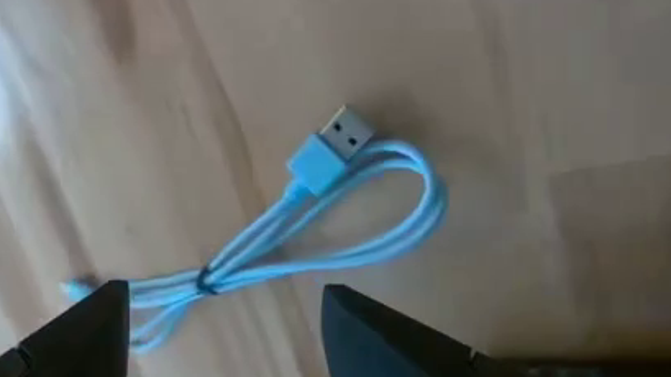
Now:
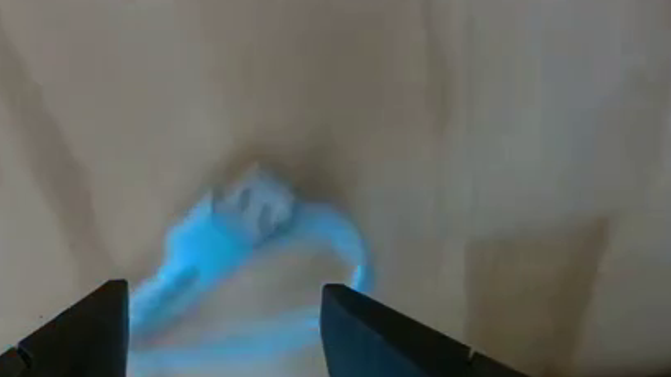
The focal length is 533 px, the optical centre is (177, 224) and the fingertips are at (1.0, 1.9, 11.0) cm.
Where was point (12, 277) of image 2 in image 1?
[195, 203]
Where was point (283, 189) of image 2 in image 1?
[364, 125]
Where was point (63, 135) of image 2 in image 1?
[229, 99]
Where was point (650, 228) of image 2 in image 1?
out of view
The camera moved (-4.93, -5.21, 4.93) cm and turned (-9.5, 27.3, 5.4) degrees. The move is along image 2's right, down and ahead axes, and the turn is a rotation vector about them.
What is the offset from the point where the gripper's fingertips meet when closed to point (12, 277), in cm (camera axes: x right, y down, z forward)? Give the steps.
Same point in image 1: (195, 203)
Lens distortion: small
Without the rotation = (195, 203) rotated by (9.5, -27.3, -5.4) degrees = (-86, 116)
Disparity in y = 116 − 277 = -161 px
Pixels from centre = 116 − 224 = -108 px
Depth = (focal length × move down − pixels from centre × move ahead) / disparity = (533 × (-5.21) − (-108) × 4.93) / (-161) = (-2776.93 − (-532.44)) / (-161) = -2244.49 / (-161) = 13.9 cm
Right of the camera = (x − centre x) × depth / focal length = (12 − 177) × 13.9 / 533 = -4.3 cm
Down from the camera = (y − centre y) × depth / focal length = (277 − 224) × 13.9 / 533 = 1.4 cm
From the fingertips = (right, down, depth) − fingertips = (-4.3, 1.4, 13.9) − (1.0, 1.9, 11.0) = (-5.3, -0.5, 2.9) cm
Would the fingertips close on that exact spot? no
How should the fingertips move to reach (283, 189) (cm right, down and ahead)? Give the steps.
Same point in image 1: (364, 125)
Lens distortion: small
Without the rotation = (364, 125) rotated by (9.5, -27.3, -5.4) degrees = (90, 30)
Disparity in x = 90 − 283 = -193 px
Pixels from centre = 90 − 177 = -87 px
Depth = (focal length × move right − pixels from centre × move ahead) / disparity = (533 × (-4.93) − (-87) × 4.93) / (-193) = (-2627.69 − (-428.91)) / (-193) = -2198.78 / (-193) = 11.4 cm
Right of the camera = (x − centre x) × depth / focal length = (283 − 177) × 11.4 / 533 = 2.3 cm
Down from the camera = (y − centre y) × depth / focal length = (189 − 224) × 11.4 / 533 = -0.7 cm
From the fingertips = (right, down, depth) − fingertips = (2.3, -0.7, 11.4) − (1.0, 1.9, 11.0) = (1.3, -2.6, 0.4) cm
Would the fingertips close on that exact spot? no
